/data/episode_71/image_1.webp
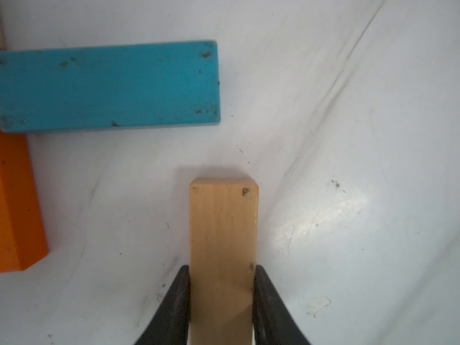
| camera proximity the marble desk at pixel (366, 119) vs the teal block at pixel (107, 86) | teal block |
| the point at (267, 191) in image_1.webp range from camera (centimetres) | 9.5 |
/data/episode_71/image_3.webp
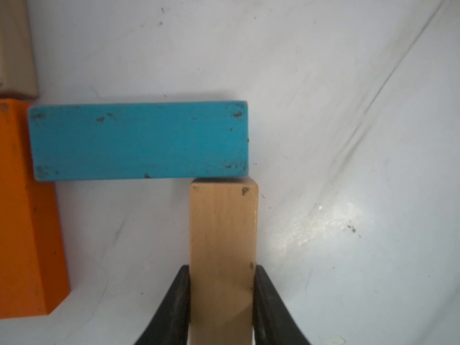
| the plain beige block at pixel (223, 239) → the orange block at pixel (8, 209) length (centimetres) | 9.1 |
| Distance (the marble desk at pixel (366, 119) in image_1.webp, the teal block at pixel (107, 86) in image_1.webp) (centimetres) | 11.3 |
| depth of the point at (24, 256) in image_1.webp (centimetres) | 8.4 |
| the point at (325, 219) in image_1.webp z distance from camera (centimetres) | 9.9 |
